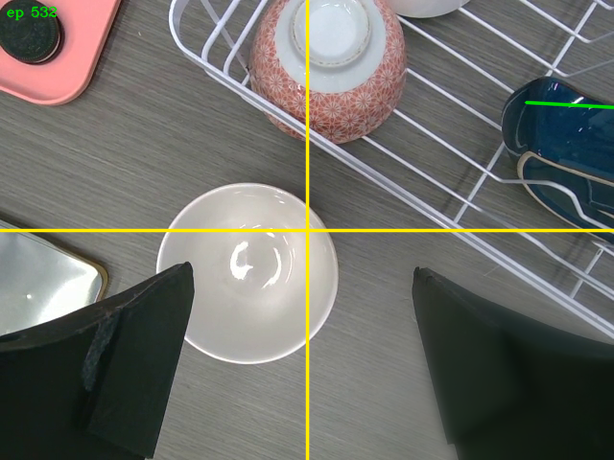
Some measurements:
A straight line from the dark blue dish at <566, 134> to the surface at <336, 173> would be 157 millimetres long.
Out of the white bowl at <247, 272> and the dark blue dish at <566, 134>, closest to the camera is the dark blue dish.
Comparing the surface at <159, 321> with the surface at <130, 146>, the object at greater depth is the surface at <130, 146>.
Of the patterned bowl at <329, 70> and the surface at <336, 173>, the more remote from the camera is the surface at <336, 173>.
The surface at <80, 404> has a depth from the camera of 77 millimetres.
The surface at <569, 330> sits 312 millimetres from the camera.
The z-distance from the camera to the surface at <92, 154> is 298 millimetres.
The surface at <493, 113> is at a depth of 300 millimetres.
